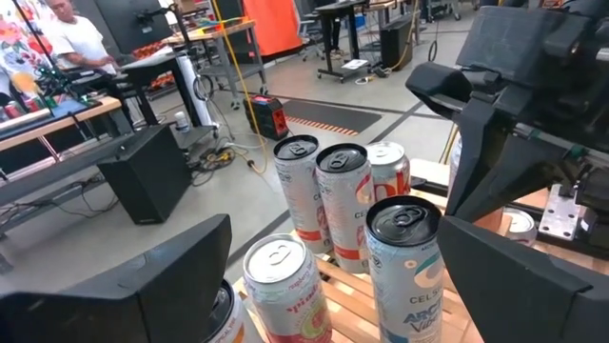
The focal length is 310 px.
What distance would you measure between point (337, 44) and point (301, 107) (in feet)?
4.67

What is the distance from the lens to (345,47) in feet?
16.50

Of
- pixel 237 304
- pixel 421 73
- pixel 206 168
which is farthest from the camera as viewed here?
pixel 206 168

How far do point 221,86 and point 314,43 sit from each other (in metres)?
1.98

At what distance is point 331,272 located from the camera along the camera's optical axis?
1.264ft

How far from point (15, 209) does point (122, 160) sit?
1.05 meters

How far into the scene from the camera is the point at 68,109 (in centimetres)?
223.8

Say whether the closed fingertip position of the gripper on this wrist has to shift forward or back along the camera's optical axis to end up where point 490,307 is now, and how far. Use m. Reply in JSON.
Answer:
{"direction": "back", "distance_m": 0.029}

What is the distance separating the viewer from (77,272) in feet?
6.64

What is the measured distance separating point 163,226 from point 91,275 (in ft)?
1.71

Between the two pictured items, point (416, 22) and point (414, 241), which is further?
point (416, 22)

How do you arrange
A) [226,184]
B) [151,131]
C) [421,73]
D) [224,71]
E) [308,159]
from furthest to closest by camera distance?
[224,71], [226,184], [151,131], [308,159], [421,73]

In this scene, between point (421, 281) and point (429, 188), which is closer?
point (421, 281)

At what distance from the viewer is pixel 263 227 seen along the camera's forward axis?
208.0 cm

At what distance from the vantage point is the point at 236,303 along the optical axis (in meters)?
0.19

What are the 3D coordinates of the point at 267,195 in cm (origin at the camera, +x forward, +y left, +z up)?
(238.0, 30.3, -16.5)

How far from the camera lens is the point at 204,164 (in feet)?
9.93

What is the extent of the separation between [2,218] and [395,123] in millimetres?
3260

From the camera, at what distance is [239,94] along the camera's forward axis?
4.41 m

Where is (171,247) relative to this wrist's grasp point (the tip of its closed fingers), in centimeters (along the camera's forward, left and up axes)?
(-3.2, 4.4, 0.1)

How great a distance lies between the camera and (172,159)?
8.265ft

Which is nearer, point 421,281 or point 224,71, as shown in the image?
point 421,281

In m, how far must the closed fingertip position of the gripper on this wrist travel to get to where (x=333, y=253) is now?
0.31

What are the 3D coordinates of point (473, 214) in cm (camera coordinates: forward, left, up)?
(21.0, -11.4, -2.8)

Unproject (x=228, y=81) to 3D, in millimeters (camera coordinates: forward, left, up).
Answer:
(4231, 1078, 1276)

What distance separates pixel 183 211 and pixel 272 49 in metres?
3.95

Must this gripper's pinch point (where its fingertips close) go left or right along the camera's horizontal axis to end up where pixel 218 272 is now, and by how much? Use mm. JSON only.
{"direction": "left", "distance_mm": 37}
